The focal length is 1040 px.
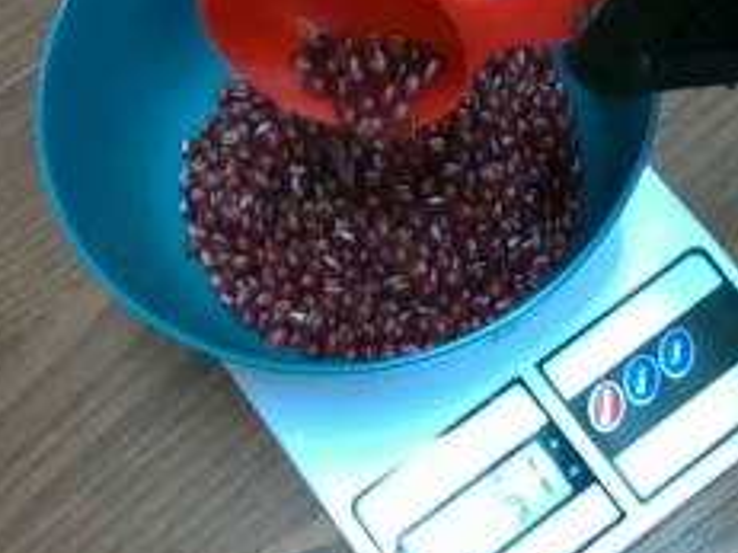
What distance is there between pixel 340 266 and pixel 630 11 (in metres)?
0.135

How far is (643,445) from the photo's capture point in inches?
12.53

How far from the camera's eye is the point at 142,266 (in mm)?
307

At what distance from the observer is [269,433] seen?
359mm

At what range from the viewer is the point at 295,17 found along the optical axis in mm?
254

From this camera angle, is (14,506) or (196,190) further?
(14,506)

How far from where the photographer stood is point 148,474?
1.186ft

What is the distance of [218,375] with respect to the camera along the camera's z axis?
37.0 cm

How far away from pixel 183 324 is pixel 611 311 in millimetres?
135

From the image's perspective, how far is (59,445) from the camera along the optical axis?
371 mm

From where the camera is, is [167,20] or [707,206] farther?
[707,206]

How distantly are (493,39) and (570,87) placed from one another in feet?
0.353

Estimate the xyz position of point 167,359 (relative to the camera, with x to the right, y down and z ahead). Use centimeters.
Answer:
(-7.0, 3.0, 37.5)

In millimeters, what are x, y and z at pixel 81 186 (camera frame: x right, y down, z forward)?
(-78, -24, 299)

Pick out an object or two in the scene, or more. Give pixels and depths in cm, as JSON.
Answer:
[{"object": "white scale", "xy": [551, 487], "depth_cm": 31.8}, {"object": "red scoop", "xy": [343, 7], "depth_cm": 24.8}, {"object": "blue bowl", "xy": [103, 103], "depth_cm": 31.8}]

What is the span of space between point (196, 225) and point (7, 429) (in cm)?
10.8

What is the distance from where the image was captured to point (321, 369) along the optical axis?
249mm
